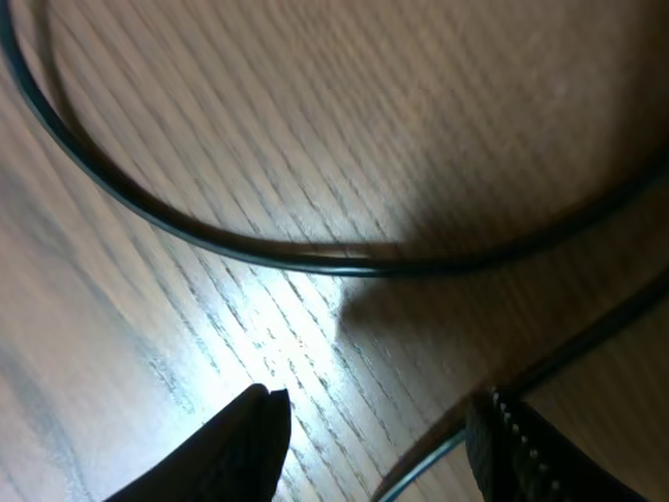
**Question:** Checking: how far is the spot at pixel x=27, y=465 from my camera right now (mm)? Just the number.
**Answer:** 153

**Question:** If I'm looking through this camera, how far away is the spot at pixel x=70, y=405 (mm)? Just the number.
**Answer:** 144

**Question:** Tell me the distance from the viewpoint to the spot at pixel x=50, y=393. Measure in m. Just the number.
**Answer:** 0.145

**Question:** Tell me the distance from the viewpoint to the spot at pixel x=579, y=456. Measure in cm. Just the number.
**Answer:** 6.1

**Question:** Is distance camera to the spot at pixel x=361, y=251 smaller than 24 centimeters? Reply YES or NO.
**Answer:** YES

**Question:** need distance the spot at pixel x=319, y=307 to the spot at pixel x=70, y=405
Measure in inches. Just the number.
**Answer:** 3.4

